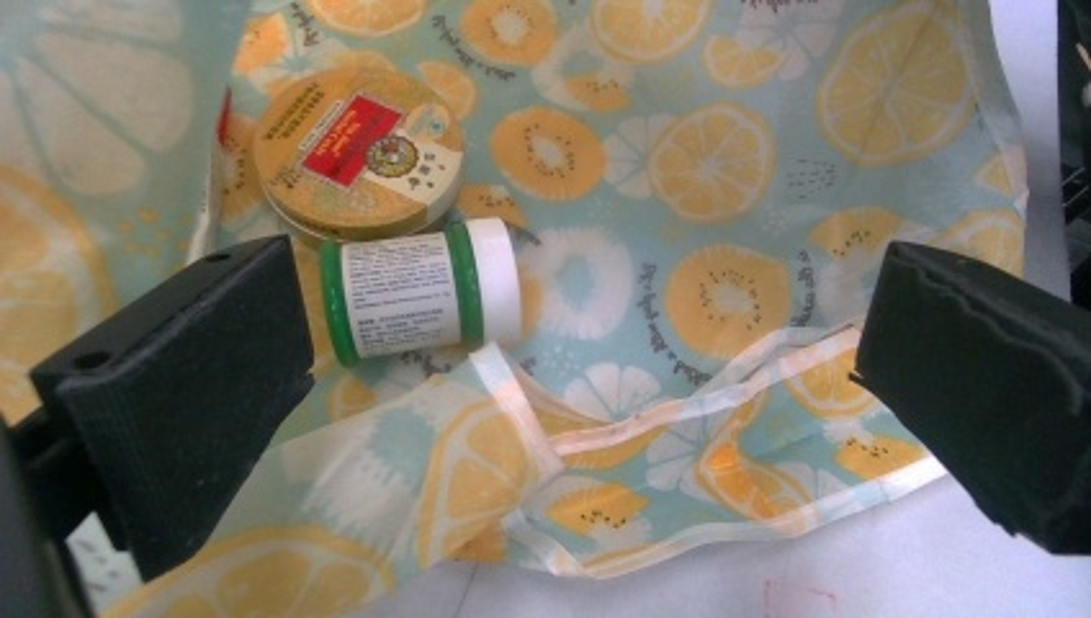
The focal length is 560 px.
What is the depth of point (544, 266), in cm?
20.6
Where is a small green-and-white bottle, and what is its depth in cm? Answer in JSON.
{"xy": [418, 292], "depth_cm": 16.0}
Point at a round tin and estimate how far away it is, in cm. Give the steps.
Position in the image: (358, 153)
Edge pixels: (253, 154), (461, 154)
Size in the image = 461 - 253 = 208 px
Physical size ~ 7.0 cm
Distance = focal length * physical size / size in the image = 560 * 7.0 / 208 = 18.8 cm
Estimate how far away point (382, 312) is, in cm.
15.8
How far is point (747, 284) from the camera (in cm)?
21.0
